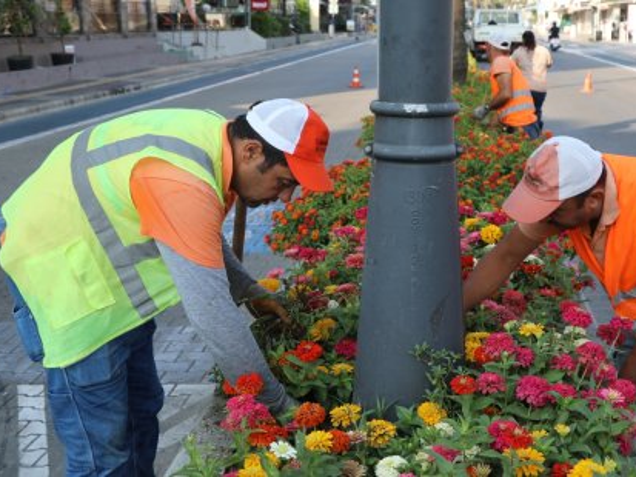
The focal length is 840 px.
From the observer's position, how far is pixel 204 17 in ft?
157

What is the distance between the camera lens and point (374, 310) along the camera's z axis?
7.33ft

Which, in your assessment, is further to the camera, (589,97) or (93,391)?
(589,97)

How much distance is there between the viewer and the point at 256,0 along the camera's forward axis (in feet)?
176

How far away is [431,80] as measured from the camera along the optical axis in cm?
207

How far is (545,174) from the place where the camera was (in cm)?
225

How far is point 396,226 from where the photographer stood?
7.01ft

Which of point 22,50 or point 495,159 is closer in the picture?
point 495,159

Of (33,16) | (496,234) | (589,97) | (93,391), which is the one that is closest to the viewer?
(93,391)

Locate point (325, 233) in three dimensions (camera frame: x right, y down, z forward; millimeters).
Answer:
(45, -31, 4785)

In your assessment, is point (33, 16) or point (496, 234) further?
point (33, 16)

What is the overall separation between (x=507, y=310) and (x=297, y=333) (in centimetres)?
72

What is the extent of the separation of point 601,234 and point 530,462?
33.5 inches

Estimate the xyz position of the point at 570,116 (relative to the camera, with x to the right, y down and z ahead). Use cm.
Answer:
(500, -243, 1640)

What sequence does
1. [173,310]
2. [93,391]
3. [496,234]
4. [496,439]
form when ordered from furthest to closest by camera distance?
[173,310] > [496,234] > [93,391] > [496,439]

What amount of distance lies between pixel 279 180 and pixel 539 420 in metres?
0.93

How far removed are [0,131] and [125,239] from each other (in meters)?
14.9

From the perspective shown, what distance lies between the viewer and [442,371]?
222cm

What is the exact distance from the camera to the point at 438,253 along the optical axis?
2.16 metres

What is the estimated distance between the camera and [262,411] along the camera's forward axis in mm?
2062

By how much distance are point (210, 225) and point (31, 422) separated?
2.71m

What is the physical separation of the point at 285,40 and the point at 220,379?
56.3 meters

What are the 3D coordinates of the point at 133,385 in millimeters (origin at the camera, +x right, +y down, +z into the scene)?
(-599, 478, 2779)
